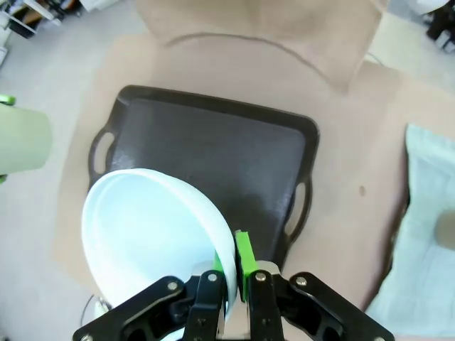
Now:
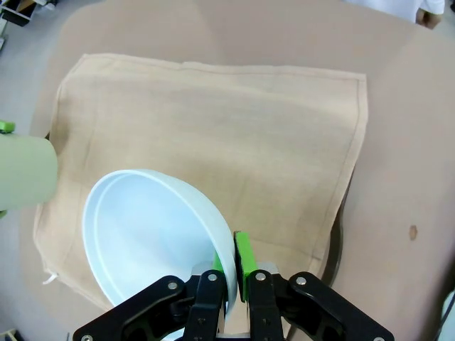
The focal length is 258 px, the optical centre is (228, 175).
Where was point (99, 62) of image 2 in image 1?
[146, 79]
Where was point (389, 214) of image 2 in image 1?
[344, 179]
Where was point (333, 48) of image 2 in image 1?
[308, 79]
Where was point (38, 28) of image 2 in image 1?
[43, 42]
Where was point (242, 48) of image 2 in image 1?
[251, 78]
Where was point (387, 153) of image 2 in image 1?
[340, 142]
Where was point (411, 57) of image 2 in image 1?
[358, 83]
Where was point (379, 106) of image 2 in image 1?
[335, 114]
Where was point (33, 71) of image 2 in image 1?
[38, 83]
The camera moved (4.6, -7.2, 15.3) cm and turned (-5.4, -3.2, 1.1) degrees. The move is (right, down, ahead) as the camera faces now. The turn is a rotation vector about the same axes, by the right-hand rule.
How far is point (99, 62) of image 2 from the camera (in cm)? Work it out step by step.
In image 1: (146, 79)
Lens distortion: too large to triangulate
Depth ≈ 32.8 cm
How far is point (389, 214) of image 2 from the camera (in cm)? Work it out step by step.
In image 1: (344, 179)
Lens distortion: too large to triangulate
Depth ≈ 22.4 cm
